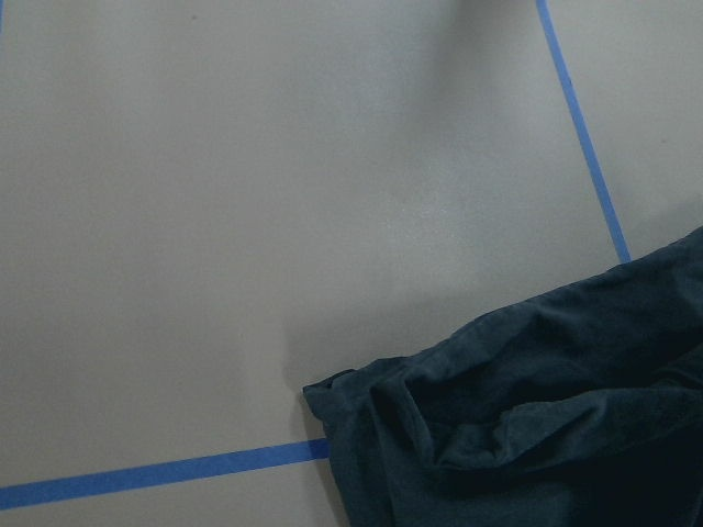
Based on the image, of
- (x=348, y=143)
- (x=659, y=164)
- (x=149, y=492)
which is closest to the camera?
(x=149, y=492)

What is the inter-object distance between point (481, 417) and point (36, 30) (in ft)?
1.17

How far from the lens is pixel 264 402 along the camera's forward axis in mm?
274

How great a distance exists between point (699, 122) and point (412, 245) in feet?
0.93

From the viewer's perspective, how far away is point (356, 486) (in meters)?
0.26

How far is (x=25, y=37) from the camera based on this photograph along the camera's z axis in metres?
0.31

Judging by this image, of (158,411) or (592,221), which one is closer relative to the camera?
(158,411)

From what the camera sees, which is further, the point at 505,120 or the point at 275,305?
the point at 505,120

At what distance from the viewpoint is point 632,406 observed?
0.28 meters

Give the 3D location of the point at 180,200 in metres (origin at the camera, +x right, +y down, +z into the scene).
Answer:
(-0.101, -0.039, 0.301)

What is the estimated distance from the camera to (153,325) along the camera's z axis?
0.28m

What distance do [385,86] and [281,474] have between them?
10.25 inches

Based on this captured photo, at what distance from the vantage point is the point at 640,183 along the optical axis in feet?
1.25

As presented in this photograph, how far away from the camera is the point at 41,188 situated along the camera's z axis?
28.6 centimetres

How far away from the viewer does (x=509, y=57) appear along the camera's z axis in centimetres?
39.3

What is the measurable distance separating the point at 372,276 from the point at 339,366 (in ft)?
0.19

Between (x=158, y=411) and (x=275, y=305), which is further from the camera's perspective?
(x=275, y=305)

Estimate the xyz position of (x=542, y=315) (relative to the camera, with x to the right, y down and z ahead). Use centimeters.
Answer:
(11.5, 3.0, 30.8)

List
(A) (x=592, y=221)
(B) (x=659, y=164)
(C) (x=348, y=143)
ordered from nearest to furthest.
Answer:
(C) (x=348, y=143) → (A) (x=592, y=221) → (B) (x=659, y=164)

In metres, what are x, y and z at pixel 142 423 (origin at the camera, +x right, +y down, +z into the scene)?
(-0.106, 0.079, 0.259)

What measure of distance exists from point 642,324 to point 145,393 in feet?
0.98

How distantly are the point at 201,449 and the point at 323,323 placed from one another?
0.09 meters

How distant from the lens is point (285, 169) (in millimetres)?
321
